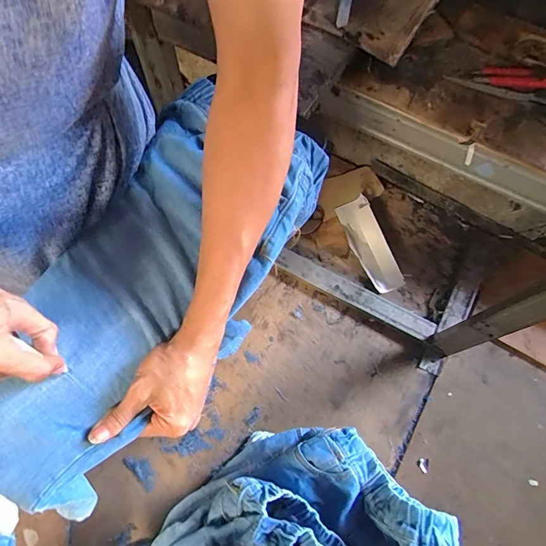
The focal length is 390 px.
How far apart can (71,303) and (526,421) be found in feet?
4.25

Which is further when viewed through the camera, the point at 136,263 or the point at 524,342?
the point at 524,342

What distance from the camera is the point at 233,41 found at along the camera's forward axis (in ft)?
0.94

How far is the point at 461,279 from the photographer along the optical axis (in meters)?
1.23

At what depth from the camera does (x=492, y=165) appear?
53.2 cm

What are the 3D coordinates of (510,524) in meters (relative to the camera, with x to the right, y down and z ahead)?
(0.654, 0.692, 1.083)

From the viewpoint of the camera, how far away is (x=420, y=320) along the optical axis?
1194 mm

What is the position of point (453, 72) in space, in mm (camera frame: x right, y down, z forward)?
(245, -272, 535)

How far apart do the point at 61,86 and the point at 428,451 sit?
1263 mm

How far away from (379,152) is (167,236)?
98.9 centimetres

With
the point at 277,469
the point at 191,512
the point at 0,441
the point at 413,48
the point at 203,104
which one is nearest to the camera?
the point at 0,441

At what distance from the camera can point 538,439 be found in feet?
3.82

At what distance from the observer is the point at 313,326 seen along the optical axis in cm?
123.3

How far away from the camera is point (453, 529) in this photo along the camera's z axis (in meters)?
0.54

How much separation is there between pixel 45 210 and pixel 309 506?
54.7 centimetres

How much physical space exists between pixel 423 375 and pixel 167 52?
1.08 metres

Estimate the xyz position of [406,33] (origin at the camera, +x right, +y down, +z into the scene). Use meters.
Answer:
(0.174, -0.310, 0.512)

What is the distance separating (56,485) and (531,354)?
1.30 meters

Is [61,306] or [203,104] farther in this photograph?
[203,104]

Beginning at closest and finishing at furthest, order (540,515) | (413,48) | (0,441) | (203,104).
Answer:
(0,441) → (203,104) → (413,48) → (540,515)

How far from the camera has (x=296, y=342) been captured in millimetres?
1223

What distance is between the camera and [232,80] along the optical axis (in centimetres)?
31.1
